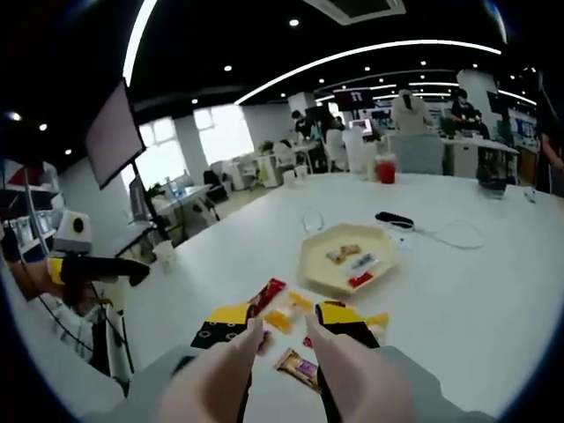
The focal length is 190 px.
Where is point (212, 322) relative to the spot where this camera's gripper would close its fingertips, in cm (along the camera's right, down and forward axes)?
(-4.7, -0.5, -5.2)

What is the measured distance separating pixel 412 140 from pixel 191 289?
164.9 cm

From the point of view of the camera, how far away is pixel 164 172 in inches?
153.64

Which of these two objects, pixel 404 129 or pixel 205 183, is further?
pixel 205 183

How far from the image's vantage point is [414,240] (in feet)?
1.179

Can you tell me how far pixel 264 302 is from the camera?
319 mm

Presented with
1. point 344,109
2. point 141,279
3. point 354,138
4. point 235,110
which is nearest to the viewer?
point 141,279

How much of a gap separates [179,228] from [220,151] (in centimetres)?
270.1

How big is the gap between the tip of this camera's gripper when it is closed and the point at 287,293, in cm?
22.8

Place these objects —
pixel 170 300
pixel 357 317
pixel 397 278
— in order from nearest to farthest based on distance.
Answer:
pixel 357 317, pixel 397 278, pixel 170 300

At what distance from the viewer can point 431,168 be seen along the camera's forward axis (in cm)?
108.1

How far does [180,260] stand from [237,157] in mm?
4774

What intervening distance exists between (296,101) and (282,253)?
6573mm

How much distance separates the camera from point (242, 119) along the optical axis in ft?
17.537

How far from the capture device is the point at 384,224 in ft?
1.471

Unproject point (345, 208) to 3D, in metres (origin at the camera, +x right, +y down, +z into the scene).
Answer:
(0.204, -0.033, 0.607)

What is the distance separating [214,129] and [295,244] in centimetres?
542.8

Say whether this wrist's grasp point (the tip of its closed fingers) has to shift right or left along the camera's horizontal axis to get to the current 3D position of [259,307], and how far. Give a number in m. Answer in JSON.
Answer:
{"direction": "left", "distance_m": 0.058}

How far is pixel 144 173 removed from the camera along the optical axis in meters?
3.517

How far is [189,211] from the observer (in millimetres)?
2492

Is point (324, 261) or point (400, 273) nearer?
point (400, 273)

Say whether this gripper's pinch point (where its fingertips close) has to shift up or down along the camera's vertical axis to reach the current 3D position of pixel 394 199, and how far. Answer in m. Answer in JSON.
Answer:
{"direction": "up", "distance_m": 0.121}

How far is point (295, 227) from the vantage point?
579 millimetres

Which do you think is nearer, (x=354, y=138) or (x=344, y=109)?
(x=354, y=138)

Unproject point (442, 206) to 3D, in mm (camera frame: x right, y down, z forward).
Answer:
(498, -37, 435)

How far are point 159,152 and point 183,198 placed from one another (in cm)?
306.3

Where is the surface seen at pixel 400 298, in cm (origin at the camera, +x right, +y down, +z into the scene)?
(19.2, 13.3, 24.7)
